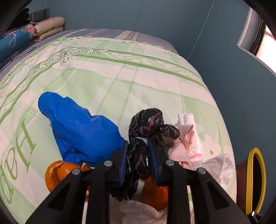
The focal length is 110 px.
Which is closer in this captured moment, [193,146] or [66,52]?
[193,146]

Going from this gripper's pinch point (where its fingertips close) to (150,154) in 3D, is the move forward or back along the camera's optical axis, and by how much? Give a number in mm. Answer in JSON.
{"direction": "back", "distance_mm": 37}

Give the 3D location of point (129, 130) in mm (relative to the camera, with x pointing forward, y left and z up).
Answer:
(126, 10, -17)

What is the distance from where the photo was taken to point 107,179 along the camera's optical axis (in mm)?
62

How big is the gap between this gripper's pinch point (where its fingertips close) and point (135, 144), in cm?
2.9

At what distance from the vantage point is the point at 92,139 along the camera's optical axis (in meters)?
0.11

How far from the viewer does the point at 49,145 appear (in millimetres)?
114

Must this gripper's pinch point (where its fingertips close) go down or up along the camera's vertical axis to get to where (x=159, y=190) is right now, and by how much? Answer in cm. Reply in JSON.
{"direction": "down", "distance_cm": 4.0}

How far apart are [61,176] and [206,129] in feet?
0.84

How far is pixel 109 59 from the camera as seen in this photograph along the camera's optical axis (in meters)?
0.31

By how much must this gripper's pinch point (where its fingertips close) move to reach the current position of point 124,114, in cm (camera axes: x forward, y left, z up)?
(5.8, 2.4, 4.0)

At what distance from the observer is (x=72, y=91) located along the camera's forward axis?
0.19 meters

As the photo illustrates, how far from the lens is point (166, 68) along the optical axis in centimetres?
31.9

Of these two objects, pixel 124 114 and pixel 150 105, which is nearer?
pixel 124 114

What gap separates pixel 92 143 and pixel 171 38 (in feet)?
5.19

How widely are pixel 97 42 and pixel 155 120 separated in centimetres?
53.0

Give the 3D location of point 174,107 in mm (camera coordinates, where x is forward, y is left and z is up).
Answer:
(222, -79, 22)

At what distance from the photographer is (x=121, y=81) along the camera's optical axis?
245 millimetres

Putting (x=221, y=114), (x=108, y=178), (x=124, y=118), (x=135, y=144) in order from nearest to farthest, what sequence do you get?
1. (x=108, y=178)
2. (x=135, y=144)
3. (x=124, y=118)
4. (x=221, y=114)

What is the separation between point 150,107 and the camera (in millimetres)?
213

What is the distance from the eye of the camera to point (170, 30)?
1.02 meters

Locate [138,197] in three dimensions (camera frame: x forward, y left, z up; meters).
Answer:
(0.106, 0.000, -0.102)

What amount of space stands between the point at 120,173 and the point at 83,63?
1.059 feet

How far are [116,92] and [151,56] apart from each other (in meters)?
0.25

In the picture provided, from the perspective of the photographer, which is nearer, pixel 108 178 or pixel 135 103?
pixel 108 178

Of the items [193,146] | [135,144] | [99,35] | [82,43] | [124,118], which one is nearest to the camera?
[135,144]

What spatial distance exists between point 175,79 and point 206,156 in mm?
226
